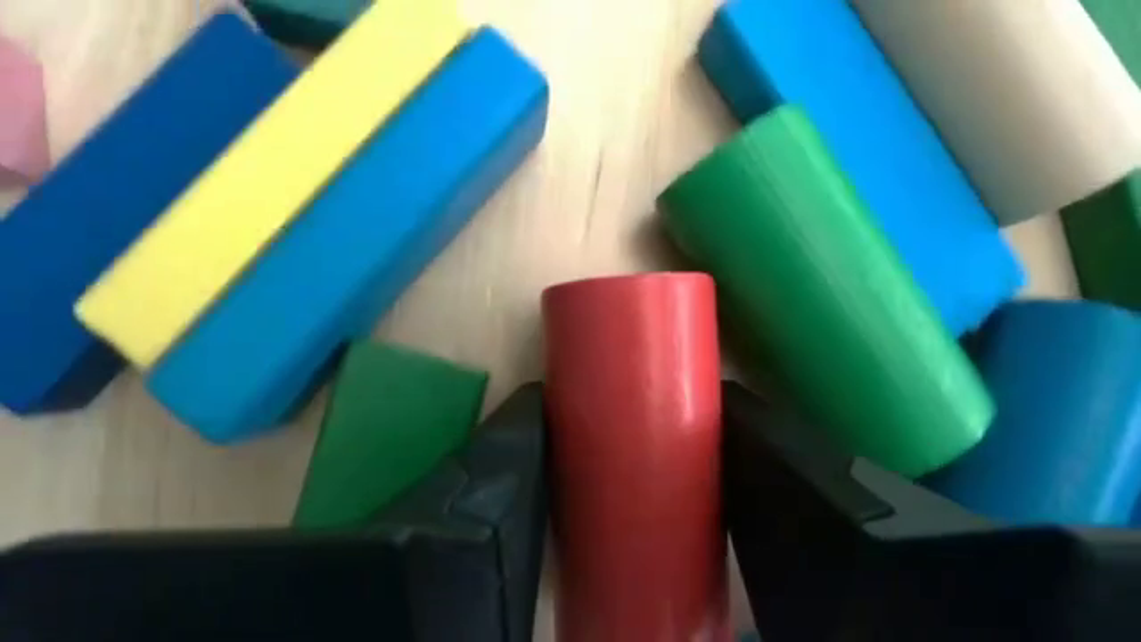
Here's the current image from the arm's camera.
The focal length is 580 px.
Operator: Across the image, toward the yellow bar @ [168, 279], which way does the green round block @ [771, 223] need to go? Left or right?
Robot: Left
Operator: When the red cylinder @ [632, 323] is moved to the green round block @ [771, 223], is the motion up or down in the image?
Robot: Up
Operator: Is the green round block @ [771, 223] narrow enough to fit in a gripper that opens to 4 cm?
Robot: Yes
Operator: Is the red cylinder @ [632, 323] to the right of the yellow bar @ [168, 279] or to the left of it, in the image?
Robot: Right
